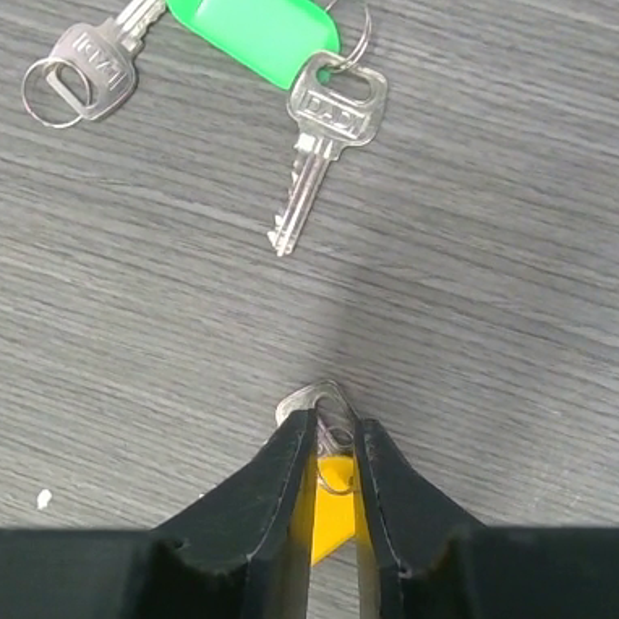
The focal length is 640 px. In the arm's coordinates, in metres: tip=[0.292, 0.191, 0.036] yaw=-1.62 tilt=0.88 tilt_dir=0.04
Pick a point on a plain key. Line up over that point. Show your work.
Plain key: pixel (334, 120)
Spot straight below the gripper: (340, 426)
Offset right in the picture ≈ -0.002 m
Offset up in the picture ≈ 0.080 m
Picture right, in the arm's axes = (cos(yaw), sin(yaw)) = (cos(-1.62), sin(-1.62)) = (-0.049, -0.999)
Picture up, in the arm's axes = (-sin(yaw), cos(yaw)) = (0.999, -0.049)
Move = offset right × picture right + offset up × picture up = -0.002 × (-0.049, -0.999) + 0.080 × (0.999, -0.049) = (0.080, -0.002) m
Goal = tip + move = (0.292, 0.191) + (0.080, -0.002) = (0.372, 0.189) m
Length of the move = √(0.080² + (-0.002)²) = 0.080 m
Lined up already (within 0.02 m)? 0.080 ≥ 0.02, so no
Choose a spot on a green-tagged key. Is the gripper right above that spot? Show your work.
Green-tagged key: pixel (245, 12)
Spot straight below the gripper: (340, 426)
Offset right in the picture ≈ -0.025 m
Offset up in the picture ≈ 0.107 m
Picture right, in the arm's axes = (cos(yaw), sin(yaw)) = (cos(-1.62), sin(-1.62)) = (-0.049, -0.999)
Picture up, in the arm's axes = (-sin(yaw), cos(yaw)) = (0.999, -0.049)
Move = offset right × picture right + offset up × picture up = -0.025 × (-0.049, -0.999) + 0.107 × (0.999, -0.049) = (0.108, 0.020) m
Goal = tip + move = (0.292, 0.191) + (0.108, 0.020) = (0.400, 0.211) m
Length of the move = √(0.108² + 0.020²) = 0.110 m
Lined up (within 0.02 m)? 0.110 ≥ 0.02, so no
